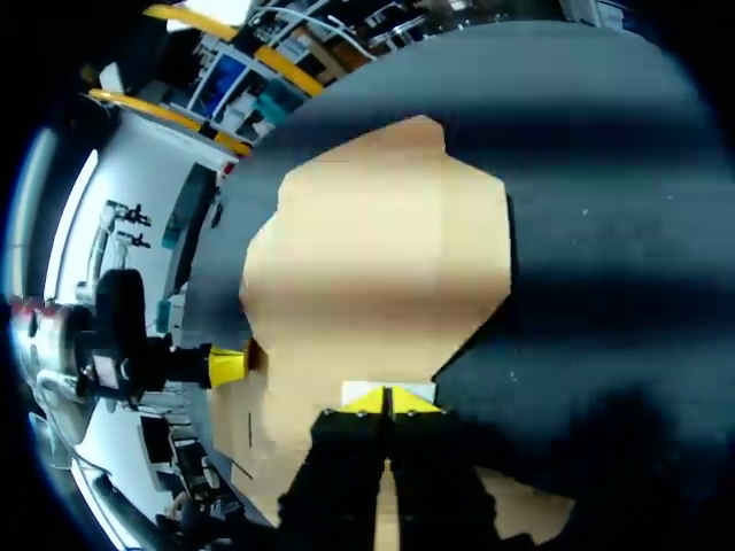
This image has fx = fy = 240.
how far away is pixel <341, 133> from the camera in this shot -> around 8.4in
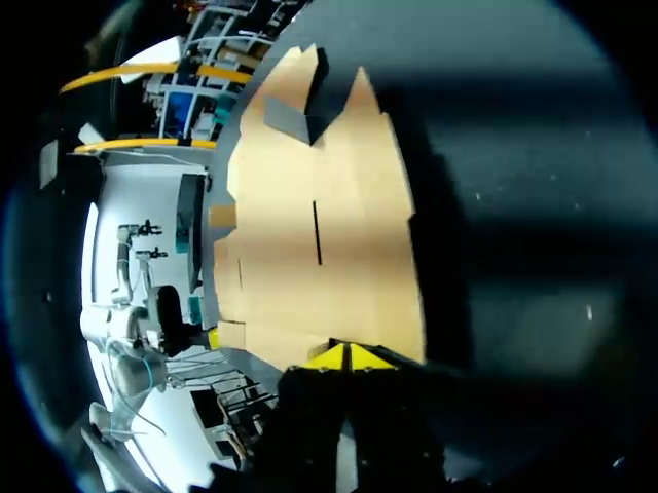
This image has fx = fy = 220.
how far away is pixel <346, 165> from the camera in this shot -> around 4.6in
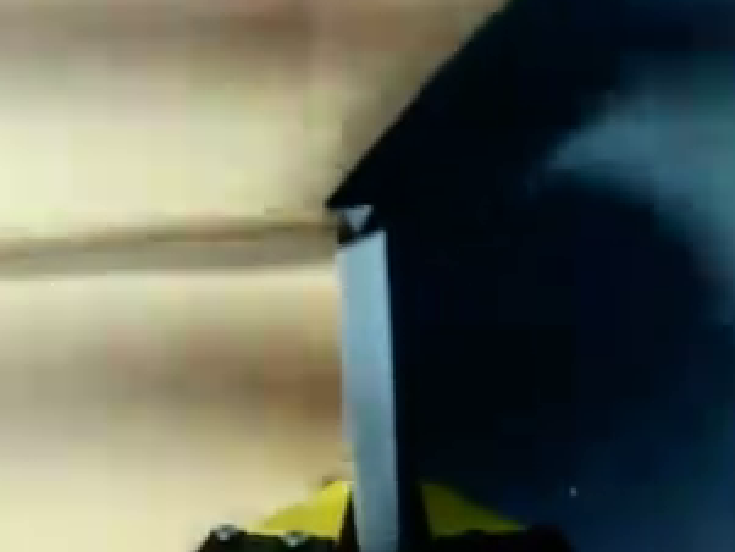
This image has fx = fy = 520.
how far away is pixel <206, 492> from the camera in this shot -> around 4.3in
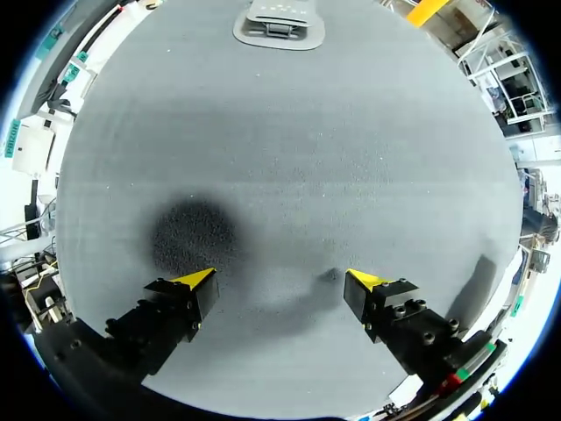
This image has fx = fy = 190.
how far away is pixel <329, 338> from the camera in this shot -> around 4.9in
